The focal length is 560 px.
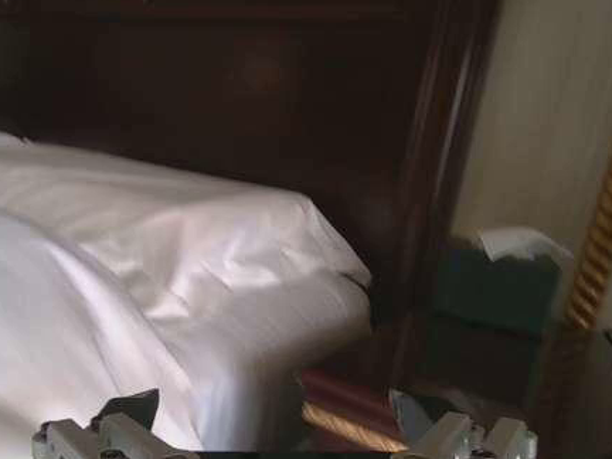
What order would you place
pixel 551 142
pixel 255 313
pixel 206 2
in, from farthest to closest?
1. pixel 206 2
2. pixel 551 142
3. pixel 255 313

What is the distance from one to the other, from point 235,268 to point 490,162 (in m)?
0.447

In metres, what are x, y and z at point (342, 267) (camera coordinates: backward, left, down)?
(-0.851, -0.053, 0.058)

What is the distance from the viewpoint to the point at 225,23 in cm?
105.8

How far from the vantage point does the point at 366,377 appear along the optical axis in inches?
16.91

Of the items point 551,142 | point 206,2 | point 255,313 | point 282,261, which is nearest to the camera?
point 255,313

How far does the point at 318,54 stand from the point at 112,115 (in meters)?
0.506

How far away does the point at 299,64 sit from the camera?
0.990 metres

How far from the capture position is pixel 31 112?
133.3 centimetres

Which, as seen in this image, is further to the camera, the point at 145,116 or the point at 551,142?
the point at 145,116

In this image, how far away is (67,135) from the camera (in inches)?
50.49

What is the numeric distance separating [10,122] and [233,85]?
69.1cm

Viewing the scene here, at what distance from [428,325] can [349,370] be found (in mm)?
189

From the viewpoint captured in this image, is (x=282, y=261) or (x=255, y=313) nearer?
(x=255, y=313)

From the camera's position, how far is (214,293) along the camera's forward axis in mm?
593

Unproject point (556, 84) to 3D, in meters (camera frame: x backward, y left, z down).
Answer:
(-0.835, -0.349, -0.202)

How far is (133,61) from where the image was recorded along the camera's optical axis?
3.844 feet

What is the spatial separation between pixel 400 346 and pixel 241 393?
15.4 cm

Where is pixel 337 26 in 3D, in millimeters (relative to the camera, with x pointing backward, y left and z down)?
(-954, -50, -334)

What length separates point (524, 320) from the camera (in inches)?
24.32

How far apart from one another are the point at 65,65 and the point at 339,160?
2.402ft

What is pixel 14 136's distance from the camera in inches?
53.61

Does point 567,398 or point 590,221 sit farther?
point 590,221
